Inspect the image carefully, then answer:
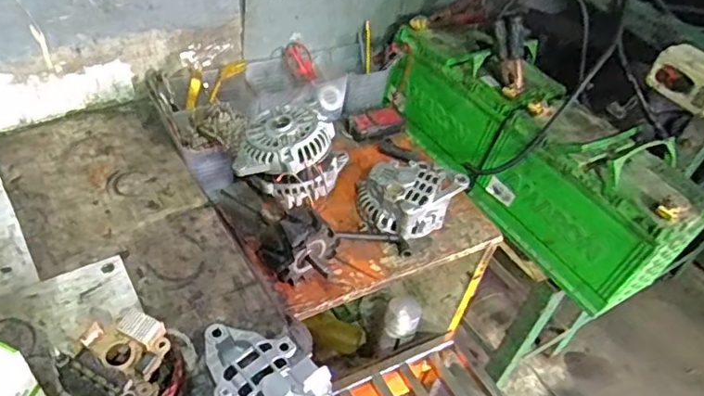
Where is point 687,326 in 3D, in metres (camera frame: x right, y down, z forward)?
(0.828, 0.320, 1.493)

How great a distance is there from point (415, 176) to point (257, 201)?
0.256 m

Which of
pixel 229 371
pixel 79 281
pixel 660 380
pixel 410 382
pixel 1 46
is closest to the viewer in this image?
pixel 229 371

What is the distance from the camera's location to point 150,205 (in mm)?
767

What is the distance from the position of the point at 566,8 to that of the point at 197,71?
0.710m

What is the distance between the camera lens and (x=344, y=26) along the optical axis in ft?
3.612

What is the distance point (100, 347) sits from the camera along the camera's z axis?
518mm

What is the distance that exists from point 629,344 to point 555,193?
2.254 ft

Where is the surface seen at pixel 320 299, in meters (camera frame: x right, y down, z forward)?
(-0.046, 0.141, 0.793)

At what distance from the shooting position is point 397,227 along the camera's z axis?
34.73 inches

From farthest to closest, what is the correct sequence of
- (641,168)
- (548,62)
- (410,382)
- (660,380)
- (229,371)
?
(660,380) → (548,62) → (410,382) → (641,168) → (229,371)

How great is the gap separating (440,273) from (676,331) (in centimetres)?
75.0

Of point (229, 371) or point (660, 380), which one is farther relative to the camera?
point (660, 380)

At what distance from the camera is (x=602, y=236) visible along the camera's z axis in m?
0.896

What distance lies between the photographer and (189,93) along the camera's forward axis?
0.962 m

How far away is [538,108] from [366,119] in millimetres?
297

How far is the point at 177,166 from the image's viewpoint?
2.734 feet

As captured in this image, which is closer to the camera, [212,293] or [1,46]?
[212,293]

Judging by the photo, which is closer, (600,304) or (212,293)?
(212,293)

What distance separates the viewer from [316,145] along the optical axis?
83.2 centimetres

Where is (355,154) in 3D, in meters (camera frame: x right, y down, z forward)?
(0.004, -0.079, 1.034)

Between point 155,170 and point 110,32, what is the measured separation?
9.44 inches

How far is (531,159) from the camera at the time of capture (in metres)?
0.951
